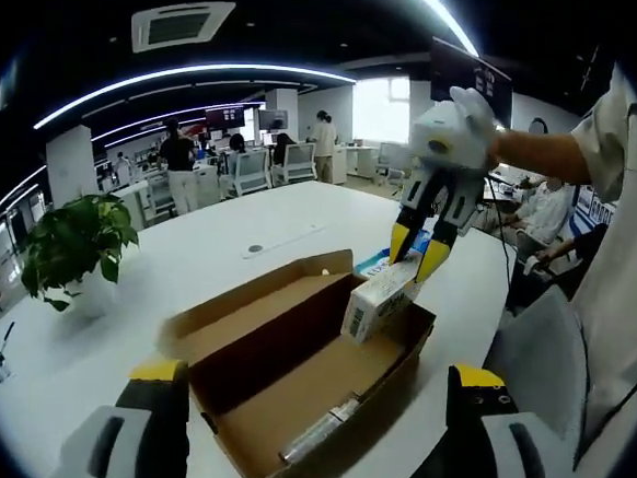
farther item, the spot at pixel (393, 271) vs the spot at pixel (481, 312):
the spot at pixel (481, 312)
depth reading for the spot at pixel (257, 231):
741mm
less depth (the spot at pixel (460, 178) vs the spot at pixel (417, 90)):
the spot at pixel (460, 178)
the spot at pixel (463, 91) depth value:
153mm
